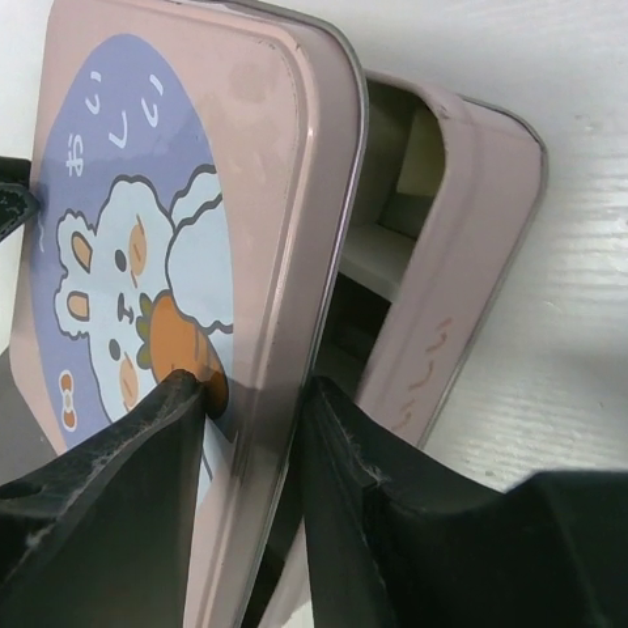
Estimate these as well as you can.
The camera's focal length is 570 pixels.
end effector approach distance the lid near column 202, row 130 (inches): 1.4
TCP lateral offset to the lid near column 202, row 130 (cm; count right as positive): -1.1
